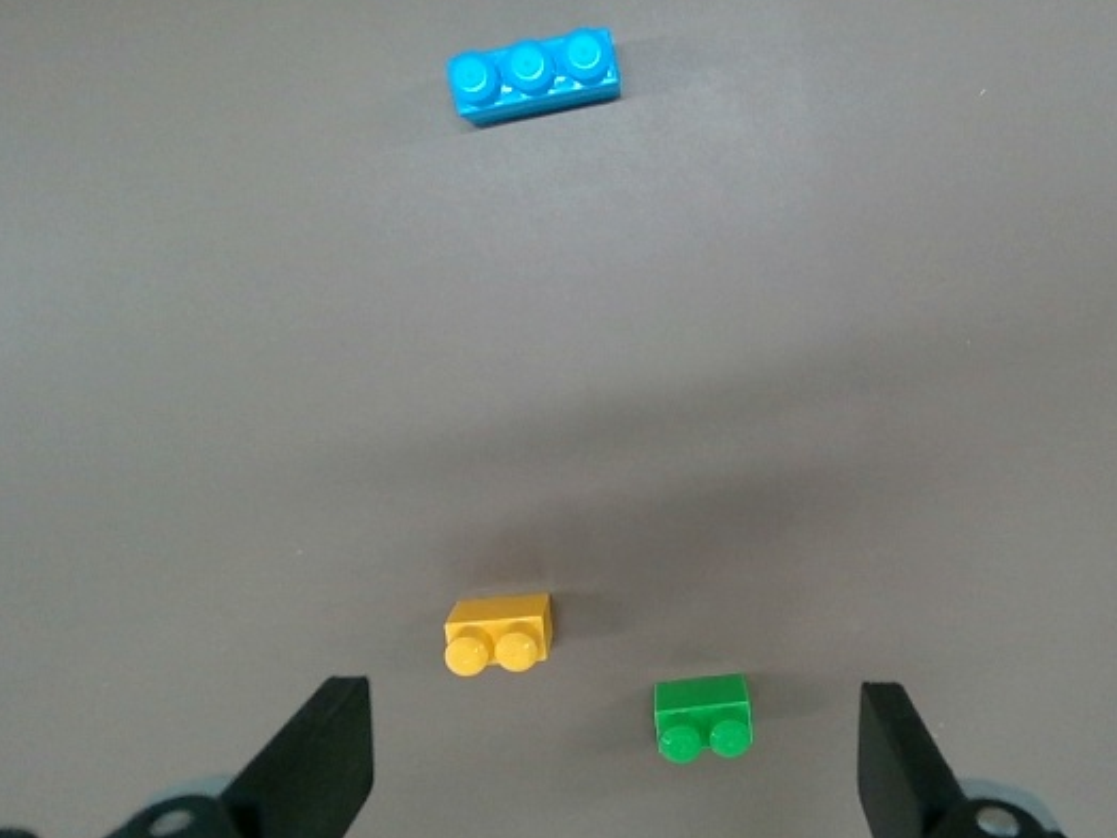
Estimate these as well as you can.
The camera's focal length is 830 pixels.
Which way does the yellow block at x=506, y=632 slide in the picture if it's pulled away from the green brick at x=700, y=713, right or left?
left
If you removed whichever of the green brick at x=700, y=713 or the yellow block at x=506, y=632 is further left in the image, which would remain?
the green brick
